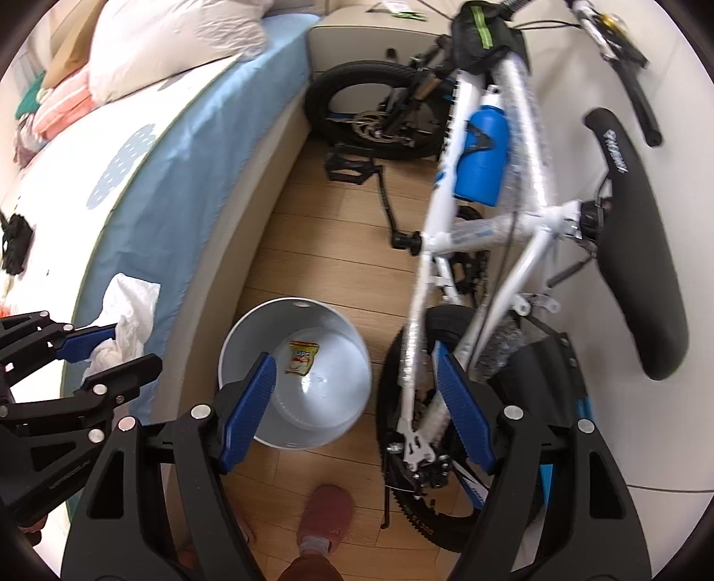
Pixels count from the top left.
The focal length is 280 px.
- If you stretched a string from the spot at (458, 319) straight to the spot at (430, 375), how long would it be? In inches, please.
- 4.4 in
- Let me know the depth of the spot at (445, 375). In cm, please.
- 10.7 cm
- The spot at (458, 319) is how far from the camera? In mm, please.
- 356 mm
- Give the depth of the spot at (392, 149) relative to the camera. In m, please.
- 0.747 m
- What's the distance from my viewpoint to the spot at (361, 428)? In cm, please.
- 56.8 cm
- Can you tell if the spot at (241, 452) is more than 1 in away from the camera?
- yes
